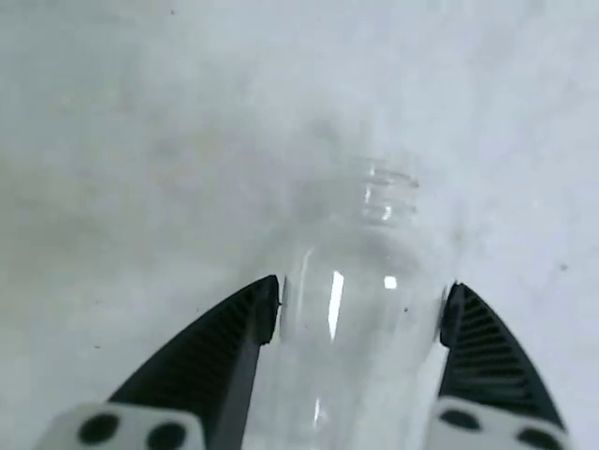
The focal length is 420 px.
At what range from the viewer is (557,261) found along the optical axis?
0.141m

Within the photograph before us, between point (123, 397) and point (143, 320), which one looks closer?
point (123, 397)

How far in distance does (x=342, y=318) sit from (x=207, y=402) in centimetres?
5.7

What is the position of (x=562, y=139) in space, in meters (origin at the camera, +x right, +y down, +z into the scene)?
(0.078, -0.026, 0.130)

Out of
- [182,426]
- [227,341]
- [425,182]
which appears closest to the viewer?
[182,426]

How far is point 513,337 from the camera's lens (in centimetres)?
10.0

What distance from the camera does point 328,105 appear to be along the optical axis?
124mm

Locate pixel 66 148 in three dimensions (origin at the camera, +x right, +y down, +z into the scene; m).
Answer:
(-0.071, -0.022, 0.124)

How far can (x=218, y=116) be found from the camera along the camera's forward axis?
123 mm

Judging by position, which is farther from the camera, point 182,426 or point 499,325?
point 499,325

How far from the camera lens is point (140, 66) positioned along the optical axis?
0.390 feet

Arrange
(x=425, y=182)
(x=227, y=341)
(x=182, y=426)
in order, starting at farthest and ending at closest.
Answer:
(x=425, y=182), (x=227, y=341), (x=182, y=426)

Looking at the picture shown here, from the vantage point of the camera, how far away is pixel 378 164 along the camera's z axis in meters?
0.129

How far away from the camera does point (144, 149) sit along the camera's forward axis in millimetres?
125

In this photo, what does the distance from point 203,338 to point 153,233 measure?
0.156ft

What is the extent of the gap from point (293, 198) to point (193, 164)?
0.104 feet

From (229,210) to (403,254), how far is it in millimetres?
55

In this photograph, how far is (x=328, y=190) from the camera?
5.13 inches

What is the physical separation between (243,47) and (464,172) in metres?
0.076

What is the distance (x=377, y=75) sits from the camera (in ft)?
0.400

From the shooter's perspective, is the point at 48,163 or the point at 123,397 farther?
the point at 48,163

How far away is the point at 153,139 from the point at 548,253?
5.14 inches

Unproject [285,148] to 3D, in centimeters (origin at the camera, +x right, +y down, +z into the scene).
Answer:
(-0.7, -2.3, 12.6)
